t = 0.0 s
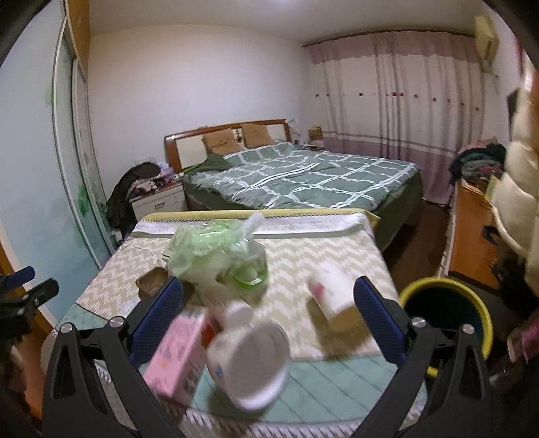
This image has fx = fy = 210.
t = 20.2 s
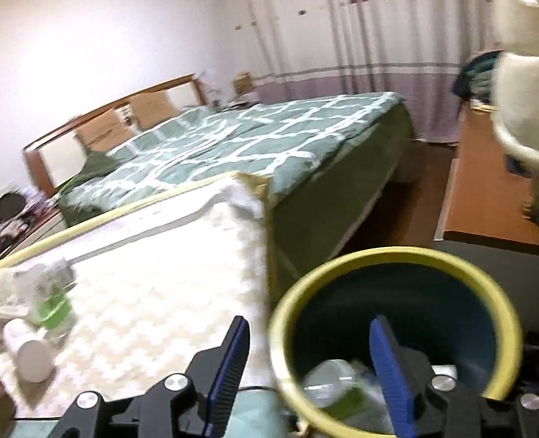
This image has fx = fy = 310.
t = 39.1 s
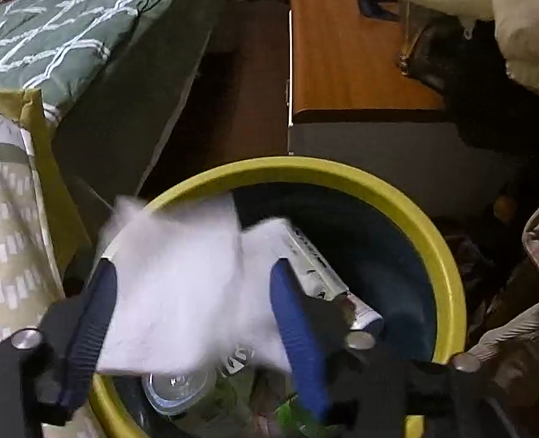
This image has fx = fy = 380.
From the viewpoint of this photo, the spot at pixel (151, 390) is 22.6 cm away.
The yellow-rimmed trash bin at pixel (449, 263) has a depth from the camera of 21.6 cm.
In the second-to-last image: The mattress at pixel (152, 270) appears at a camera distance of 34.4 cm.
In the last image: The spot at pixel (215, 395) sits 22.7 cm from the camera.
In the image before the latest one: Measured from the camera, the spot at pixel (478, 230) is 51.7 cm away.
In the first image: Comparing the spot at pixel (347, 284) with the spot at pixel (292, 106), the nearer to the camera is the spot at pixel (347, 284).
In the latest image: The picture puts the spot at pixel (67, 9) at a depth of 112.8 cm.
